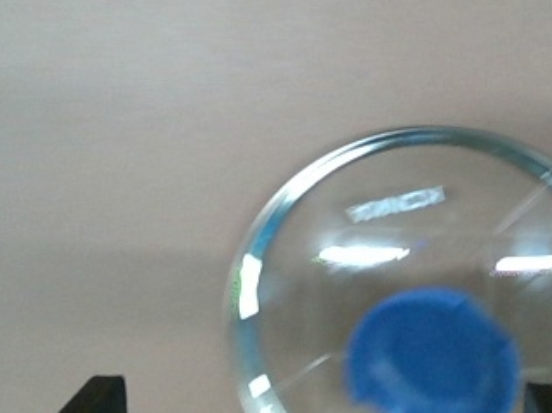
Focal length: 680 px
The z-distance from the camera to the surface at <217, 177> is 29.4 centimeters.
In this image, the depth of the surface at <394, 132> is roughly 27.4 centimeters.
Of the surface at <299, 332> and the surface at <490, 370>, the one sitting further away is the surface at <299, 332>.
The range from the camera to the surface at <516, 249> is 27.2 centimeters.
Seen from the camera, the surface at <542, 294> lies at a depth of 27.3 centimeters.
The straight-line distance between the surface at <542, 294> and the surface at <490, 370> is 6.6 centimeters.
